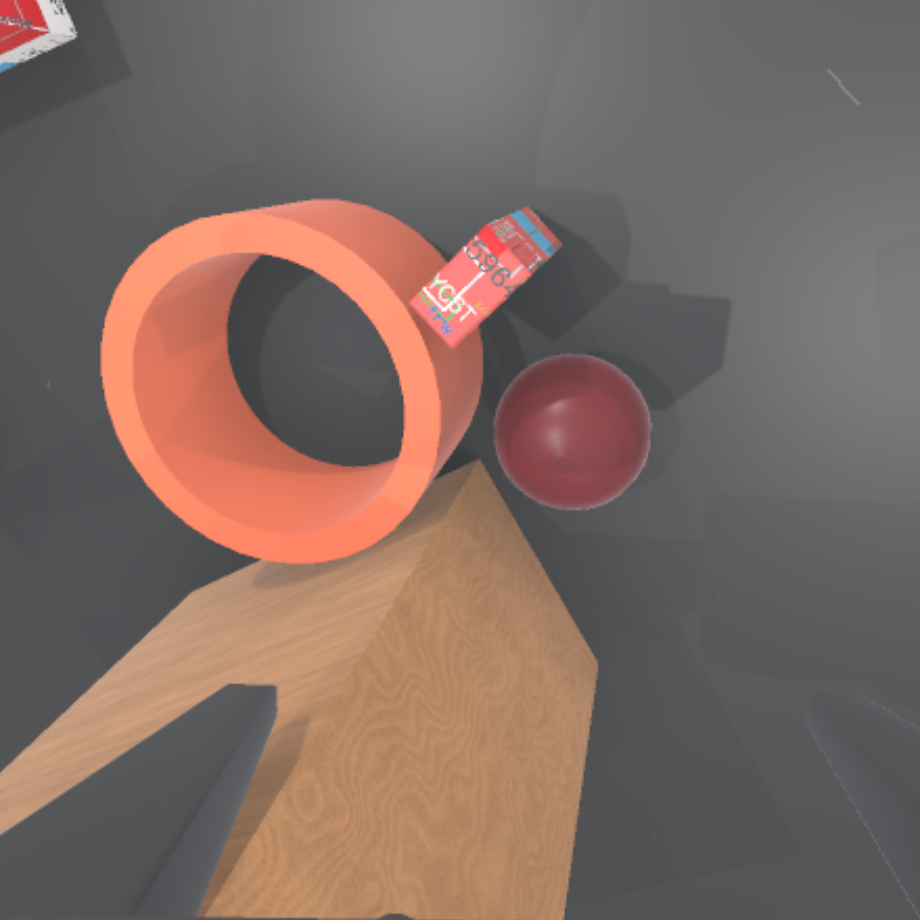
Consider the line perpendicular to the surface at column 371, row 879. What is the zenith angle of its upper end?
Approx. 90°
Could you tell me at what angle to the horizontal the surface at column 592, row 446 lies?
Approx. 23°
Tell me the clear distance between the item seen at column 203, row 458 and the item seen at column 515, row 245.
Approx. 0.004 m
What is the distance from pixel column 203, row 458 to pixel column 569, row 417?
Approx. 0.110 m
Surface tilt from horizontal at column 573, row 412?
Approx. 34°
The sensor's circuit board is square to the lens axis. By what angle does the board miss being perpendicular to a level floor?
Approx. 63°
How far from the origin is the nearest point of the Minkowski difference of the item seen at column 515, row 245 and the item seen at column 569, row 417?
Approx. 0.018 m
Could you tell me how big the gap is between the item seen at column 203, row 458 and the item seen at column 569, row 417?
Approx. 0.009 m
